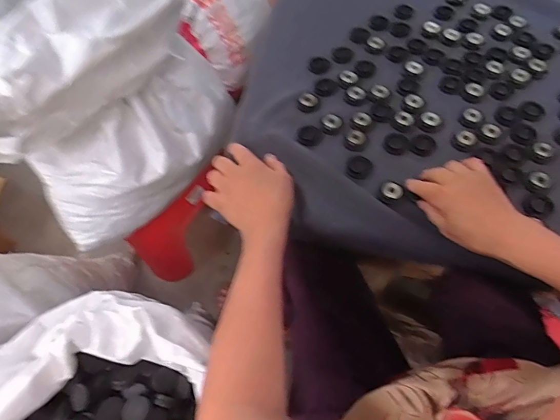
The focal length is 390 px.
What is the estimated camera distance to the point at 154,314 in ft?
1.625

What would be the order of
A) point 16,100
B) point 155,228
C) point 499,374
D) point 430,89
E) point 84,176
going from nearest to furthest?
point 499,374
point 16,100
point 430,89
point 84,176
point 155,228

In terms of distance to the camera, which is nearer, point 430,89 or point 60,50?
point 60,50

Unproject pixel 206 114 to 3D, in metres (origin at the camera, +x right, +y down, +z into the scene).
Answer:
(-0.135, -0.176, 0.728)

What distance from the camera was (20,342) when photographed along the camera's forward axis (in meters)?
0.514

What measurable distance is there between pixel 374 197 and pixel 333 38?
81.8cm

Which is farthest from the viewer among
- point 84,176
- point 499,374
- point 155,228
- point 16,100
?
point 155,228

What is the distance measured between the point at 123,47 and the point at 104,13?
5.0 cm

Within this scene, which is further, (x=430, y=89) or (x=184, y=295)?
(x=184, y=295)

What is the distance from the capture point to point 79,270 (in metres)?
0.824

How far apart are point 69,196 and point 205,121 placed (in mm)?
269

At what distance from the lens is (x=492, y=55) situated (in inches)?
23.83

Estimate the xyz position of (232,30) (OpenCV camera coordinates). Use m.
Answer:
(-0.121, -0.460, 1.009)

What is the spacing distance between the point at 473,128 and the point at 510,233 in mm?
196

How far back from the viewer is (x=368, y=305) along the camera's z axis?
544 mm

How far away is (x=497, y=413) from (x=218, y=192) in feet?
1.199

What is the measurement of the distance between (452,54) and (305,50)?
68.6 cm

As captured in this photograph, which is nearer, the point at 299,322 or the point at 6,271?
the point at 299,322

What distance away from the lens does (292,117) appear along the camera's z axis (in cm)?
56.8

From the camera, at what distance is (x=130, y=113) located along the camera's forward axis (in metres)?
0.630

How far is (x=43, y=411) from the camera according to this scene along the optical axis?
50.9cm

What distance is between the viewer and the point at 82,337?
48.7 cm

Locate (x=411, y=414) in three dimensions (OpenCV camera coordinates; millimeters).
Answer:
(94, 147, 282)
